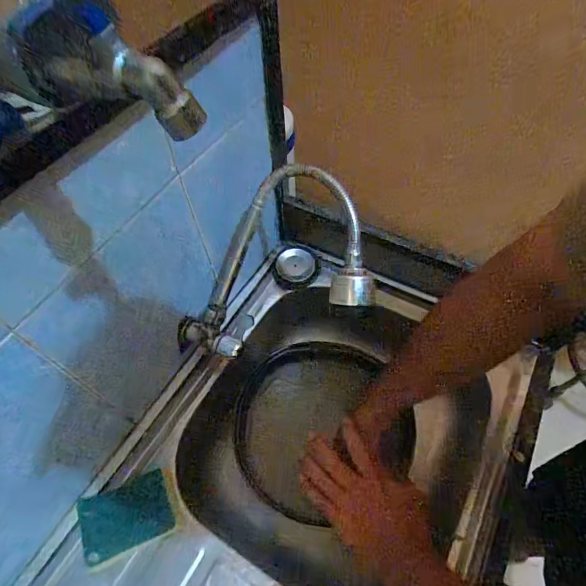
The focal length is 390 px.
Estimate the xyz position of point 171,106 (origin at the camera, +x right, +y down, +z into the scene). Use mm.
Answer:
(-43, -66, 139)

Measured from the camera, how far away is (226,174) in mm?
539

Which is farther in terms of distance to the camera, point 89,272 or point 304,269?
point 304,269

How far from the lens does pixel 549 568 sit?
398mm

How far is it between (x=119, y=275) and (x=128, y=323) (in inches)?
2.69

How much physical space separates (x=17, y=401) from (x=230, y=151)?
1.195 ft

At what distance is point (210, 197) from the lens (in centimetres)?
54.6

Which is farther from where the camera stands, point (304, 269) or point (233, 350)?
point (304, 269)

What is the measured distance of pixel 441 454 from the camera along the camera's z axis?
49.7 centimetres

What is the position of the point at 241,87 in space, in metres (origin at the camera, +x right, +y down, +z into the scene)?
(-0.058, -0.232, 0.443)

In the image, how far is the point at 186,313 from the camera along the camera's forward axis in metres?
0.500

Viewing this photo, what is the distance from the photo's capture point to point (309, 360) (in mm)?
579

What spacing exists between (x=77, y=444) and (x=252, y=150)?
0.412 m

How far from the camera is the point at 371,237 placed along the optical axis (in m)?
0.551

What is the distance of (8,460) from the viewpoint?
14.41 inches

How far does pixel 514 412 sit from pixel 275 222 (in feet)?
1.404

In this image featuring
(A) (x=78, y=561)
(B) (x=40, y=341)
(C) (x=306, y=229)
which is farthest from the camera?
(C) (x=306, y=229)

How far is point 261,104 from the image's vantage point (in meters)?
0.475

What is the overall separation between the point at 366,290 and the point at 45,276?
11.43 inches

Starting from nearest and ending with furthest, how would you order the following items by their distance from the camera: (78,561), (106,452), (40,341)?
1. (40,341)
2. (78,561)
3. (106,452)

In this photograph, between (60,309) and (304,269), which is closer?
(60,309)

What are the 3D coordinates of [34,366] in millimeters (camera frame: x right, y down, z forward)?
(-219, 62, 332)

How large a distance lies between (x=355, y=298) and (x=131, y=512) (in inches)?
13.86
